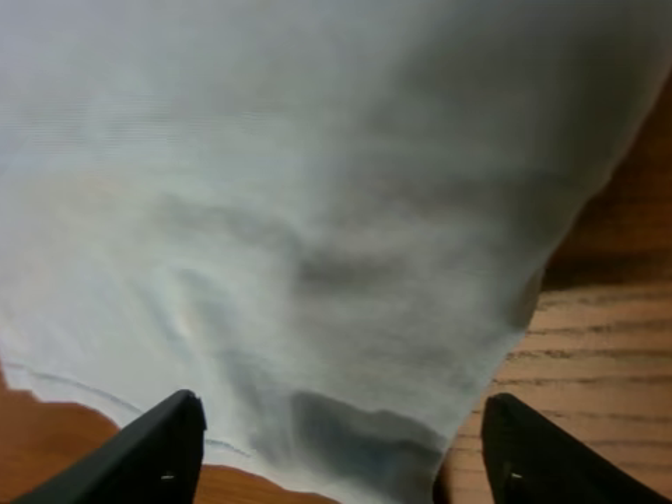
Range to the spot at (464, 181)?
10.3 cm.

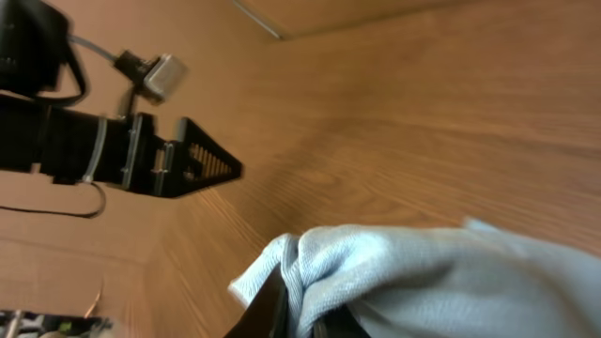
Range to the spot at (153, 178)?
24.5 cm.

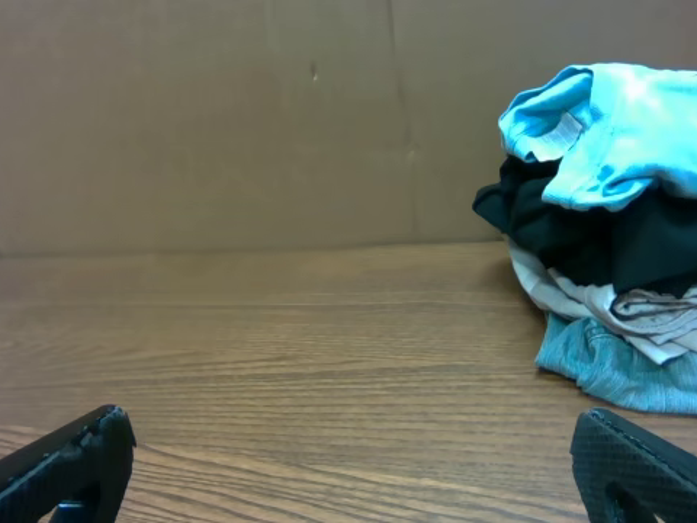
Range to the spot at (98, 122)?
69.1 cm.

